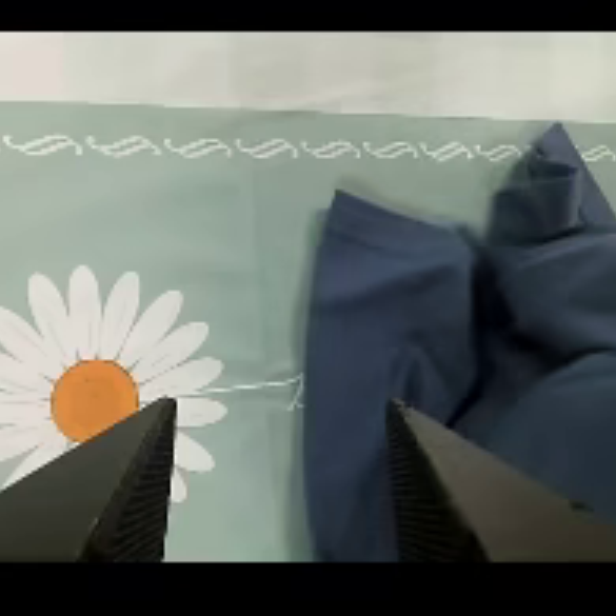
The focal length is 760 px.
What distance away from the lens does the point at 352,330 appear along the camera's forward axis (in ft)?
1.276

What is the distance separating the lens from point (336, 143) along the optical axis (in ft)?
1.274

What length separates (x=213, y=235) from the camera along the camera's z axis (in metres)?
0.360

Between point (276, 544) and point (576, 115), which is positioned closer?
point (276, 544)

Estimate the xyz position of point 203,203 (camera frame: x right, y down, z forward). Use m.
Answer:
(-0.049, -0.049, 0.358)

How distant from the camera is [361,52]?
0.394 metres

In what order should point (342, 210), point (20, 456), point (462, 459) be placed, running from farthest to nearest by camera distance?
point (342, 210) → point (20, 456) → point (462, 459)

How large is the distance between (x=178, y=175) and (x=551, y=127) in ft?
0.749

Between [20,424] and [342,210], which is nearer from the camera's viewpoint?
[20,424]

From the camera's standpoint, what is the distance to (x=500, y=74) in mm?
432

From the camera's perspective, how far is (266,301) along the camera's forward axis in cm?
37.0

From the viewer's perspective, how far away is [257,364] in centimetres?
36.7

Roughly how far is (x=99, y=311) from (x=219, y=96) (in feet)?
0.385

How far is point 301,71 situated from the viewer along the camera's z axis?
38.0cm

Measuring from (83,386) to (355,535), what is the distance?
154mm

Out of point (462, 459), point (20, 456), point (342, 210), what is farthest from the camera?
point (342, 210)

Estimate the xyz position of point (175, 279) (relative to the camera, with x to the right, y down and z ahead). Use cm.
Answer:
(-6.2, -1.3, 35.1)

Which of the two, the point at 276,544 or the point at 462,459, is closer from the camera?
the point at 462,459

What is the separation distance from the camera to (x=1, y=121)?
1.052 ft

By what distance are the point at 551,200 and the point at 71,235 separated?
0.266 metres

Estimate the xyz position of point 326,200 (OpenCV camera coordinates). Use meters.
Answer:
(0.010, -0.055, 0.385)

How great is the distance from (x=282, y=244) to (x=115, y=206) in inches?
3.27

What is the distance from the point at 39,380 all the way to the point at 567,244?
11.00 inches
